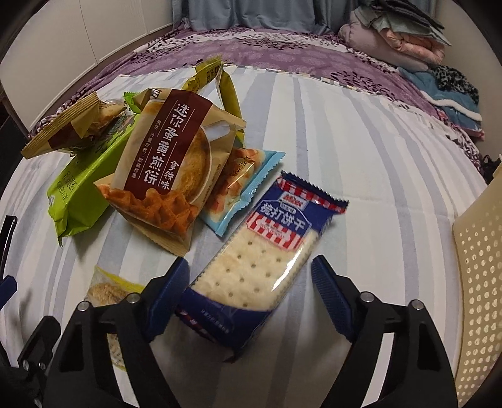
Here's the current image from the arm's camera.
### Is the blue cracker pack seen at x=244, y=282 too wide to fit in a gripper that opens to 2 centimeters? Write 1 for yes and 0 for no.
1

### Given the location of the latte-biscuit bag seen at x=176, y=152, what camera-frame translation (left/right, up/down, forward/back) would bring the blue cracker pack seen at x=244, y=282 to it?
Left: 3.9 centimeters, then up: 7.2 centimeters, then forward: 0.4 centimeters.

